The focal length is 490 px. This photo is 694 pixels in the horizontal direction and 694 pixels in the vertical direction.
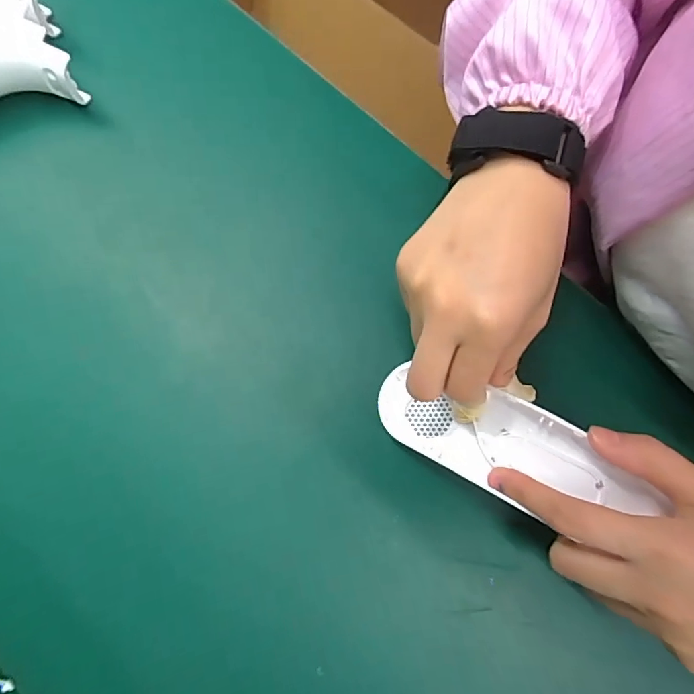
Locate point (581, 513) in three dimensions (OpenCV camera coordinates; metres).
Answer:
(0.108, 0.077, 0.227)

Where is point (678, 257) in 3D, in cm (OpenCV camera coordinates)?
(16.3, -4.4, 24.1)

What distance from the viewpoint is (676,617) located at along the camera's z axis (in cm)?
20.1

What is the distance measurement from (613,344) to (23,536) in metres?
0.392

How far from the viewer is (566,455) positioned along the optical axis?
26.8 centimetres

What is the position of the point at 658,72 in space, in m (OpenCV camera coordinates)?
(0.145, -0.128, 0.229)

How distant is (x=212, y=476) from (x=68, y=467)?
112 mm

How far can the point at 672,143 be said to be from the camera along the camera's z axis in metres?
0.217

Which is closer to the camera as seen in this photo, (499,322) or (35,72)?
(499,322)

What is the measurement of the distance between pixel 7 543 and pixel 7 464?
4.9 centimetres

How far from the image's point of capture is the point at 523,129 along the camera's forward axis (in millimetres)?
229

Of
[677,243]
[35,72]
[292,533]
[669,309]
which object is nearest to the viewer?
[677,243]

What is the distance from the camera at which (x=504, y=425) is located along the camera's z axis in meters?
0.279

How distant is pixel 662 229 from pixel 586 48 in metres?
0.094

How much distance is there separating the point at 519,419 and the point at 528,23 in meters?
0.197

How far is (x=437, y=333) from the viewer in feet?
0.734

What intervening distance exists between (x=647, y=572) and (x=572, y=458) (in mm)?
68

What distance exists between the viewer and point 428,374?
0.789 feet

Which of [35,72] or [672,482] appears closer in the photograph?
[672,482]

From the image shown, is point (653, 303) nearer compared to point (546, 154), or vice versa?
point (546, 154)

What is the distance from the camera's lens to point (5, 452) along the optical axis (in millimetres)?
318

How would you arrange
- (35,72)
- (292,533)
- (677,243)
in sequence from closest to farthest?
(677,243) < (35,72) < (292,533)

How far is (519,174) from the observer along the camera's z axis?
23.0 cm
